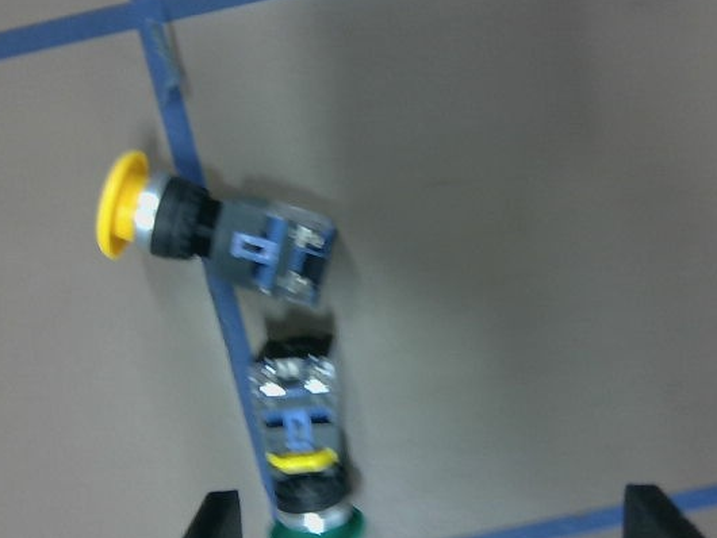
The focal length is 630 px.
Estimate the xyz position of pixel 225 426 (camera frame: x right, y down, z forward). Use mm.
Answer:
(-55, 66, 262)

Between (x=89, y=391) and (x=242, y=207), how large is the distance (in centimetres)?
11.2

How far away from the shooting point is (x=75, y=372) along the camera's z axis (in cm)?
26.0

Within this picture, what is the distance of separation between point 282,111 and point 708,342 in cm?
19.6

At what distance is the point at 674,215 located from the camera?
0.246 m

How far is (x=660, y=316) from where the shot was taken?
252 mm

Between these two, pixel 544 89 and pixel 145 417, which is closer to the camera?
pixel 544 89

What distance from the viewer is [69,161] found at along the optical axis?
24.8 cm

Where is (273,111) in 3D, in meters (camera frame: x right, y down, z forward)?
(-0.033, -0.061, 0.244)

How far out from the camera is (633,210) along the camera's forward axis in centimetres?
24.6

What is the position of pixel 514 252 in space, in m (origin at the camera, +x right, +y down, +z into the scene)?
(0.063, -0.007, 0.249)

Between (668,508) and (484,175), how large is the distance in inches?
5.79

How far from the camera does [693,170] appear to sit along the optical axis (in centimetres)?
24.3

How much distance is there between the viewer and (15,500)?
0.885 feet

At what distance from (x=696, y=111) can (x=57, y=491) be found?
0.303 m

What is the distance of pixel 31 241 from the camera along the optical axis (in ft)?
0.831

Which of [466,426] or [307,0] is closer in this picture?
[307,0]

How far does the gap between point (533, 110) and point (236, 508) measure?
18.0 cm

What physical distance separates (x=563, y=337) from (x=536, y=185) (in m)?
0.063

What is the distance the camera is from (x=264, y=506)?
0.879 feet
